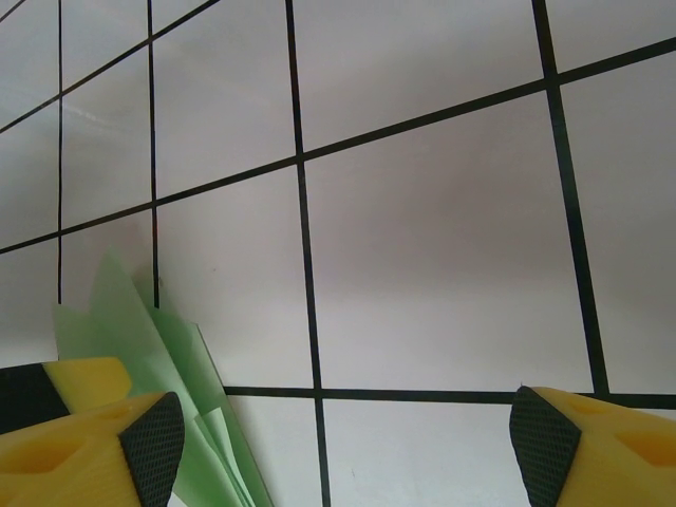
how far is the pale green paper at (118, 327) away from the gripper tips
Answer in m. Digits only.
0.195
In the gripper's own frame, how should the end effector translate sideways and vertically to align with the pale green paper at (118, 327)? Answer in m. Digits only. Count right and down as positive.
(-0.129, 0.071)
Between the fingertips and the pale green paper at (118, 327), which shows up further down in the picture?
the fingertips
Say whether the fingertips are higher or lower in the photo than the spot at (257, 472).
higher
